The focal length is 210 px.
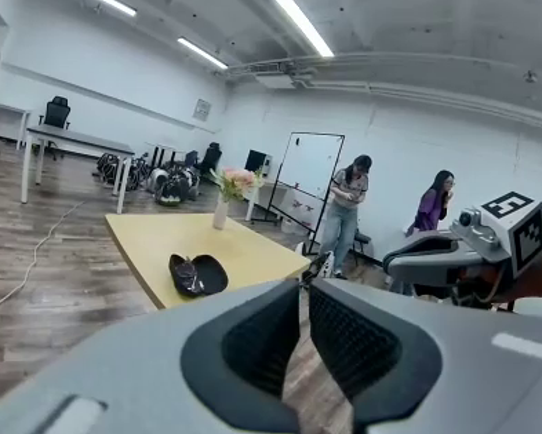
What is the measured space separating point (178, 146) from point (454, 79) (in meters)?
6.490

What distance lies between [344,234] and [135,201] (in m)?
2.994

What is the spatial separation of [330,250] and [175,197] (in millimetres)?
2488

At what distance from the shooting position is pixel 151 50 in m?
3.752

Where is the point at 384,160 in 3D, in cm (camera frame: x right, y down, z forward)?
(192.1, -92.7, 310.5)

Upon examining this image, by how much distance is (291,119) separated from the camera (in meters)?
4.352

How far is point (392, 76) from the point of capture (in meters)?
2.752

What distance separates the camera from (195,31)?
3200mm

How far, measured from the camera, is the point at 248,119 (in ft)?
17.099

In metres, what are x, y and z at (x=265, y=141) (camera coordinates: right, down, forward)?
(-0.163, -1.827, 4.807)

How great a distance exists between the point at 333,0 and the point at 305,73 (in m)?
1.547

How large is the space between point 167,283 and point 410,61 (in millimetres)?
4319

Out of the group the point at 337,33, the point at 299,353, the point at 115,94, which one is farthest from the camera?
the point at 115,94

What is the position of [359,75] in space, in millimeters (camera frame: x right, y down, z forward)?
(1636, -2677, 3111)

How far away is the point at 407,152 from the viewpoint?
112.17 inches

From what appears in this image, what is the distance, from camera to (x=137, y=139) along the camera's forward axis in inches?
179.89

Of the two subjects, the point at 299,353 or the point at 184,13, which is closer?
the point at 299,353

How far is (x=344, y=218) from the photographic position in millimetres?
2465

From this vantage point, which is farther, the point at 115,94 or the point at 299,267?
the point at 115,94

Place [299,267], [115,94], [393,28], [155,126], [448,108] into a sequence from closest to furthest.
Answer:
1. [299,267]
2. [393,28]
3. [448,108]
4. [115,94]
5. [155,126]

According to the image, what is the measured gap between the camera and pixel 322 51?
2307 millimetres

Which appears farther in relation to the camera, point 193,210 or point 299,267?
point 193,210

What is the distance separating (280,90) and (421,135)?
352.6 centimetres
